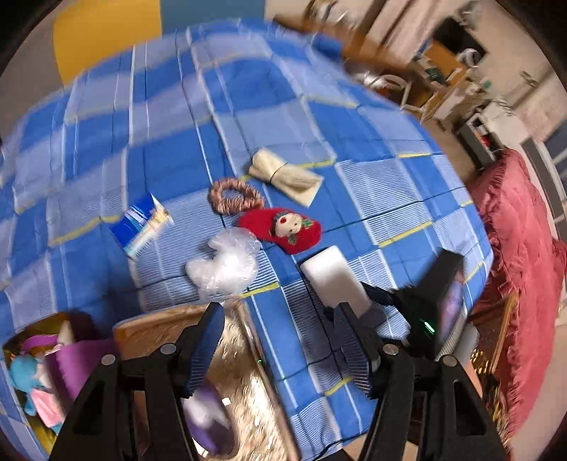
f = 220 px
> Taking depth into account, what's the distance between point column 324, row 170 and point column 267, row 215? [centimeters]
About 14.6 cm apart.
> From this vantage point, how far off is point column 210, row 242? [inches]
Approximately 8.8 in.
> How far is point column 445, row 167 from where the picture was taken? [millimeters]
I'd estimate 442 mm.
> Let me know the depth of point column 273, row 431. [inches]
4.8 in, roughly.
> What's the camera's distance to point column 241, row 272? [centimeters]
That's 23.8 cm.
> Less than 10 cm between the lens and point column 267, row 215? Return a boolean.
false
